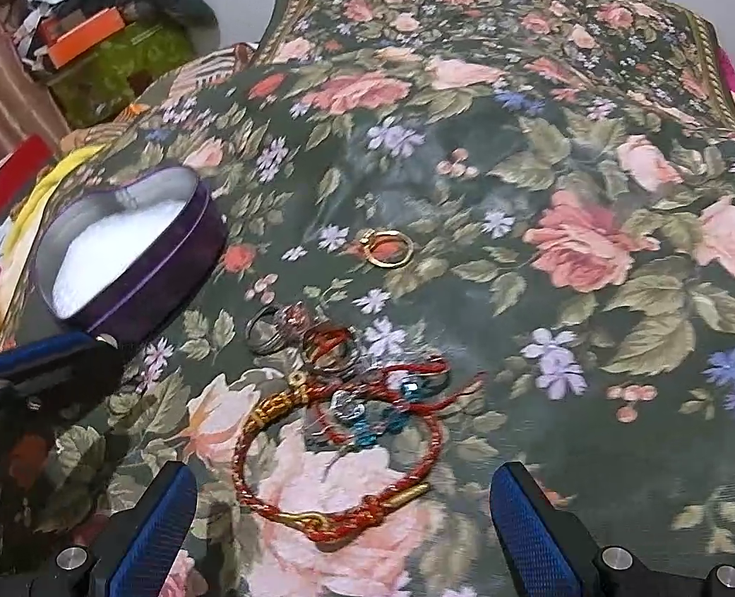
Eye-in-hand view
Find the depth of pixel (x=463, y=280). Answer: Pixel (x=463, y=280) sits about 166 mm away.
Can you tell how much farther the camera is from pixel (x=623, y=301) than from pixel (x=491, y=559)? Answer: By about 40 mm.
What depth does the camera see pixel (x=606, y=56) at? Answer: Estimated at 470 mm.
Pixel (x=623, y=425) vs pixel (x=66, y=159): is the first one nearer the camera? True or false? Answer: True
camera to pixel (x=175, y=94) distance pls Answer: 949 mm from the camera.
distance pixel (x=175, y=94) and pixel (x=463, y=280) Answer: About 1072 mm apart.
